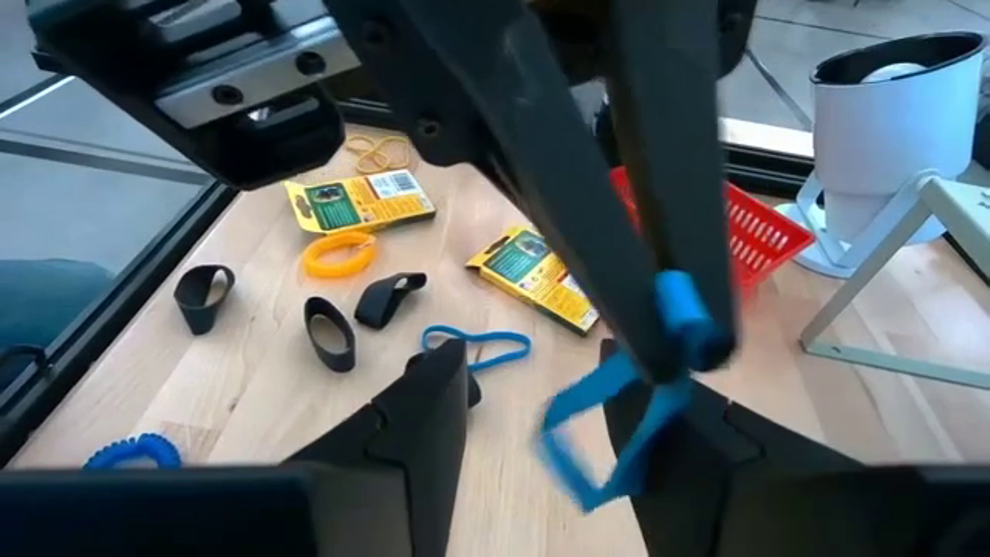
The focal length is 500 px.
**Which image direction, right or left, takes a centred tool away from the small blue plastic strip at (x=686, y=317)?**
Left.

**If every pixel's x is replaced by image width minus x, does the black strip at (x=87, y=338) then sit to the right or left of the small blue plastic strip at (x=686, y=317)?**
Right.

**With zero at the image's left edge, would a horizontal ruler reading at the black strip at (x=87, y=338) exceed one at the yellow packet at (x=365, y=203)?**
No.

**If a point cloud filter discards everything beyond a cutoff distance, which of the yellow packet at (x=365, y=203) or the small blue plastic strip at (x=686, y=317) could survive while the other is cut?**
The small blue plastic strip.

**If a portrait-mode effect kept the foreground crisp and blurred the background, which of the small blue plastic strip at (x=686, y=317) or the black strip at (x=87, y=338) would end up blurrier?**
The black strip.

